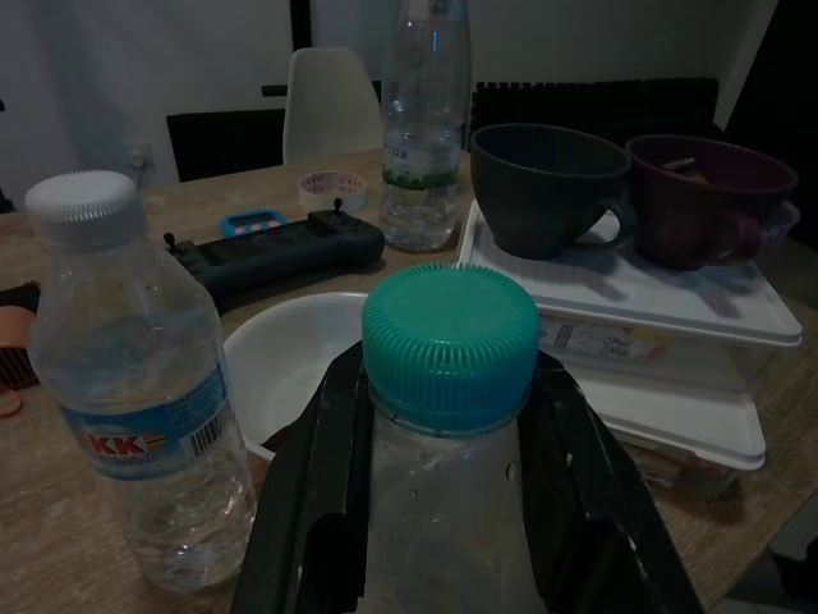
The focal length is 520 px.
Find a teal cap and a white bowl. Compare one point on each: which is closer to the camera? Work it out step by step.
Teal cap: at (450, 329), depth ≈ 7.2 cm
White bowl: at (279, 352), depth ≈ 35.6 cm
Comparison: 7.2 < 35.6
Closer: teal cap
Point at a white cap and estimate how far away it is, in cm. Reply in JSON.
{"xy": [90, 210], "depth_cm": 14.8}
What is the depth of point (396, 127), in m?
0.485
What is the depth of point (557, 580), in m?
0.069
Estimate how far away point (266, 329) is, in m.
0.351
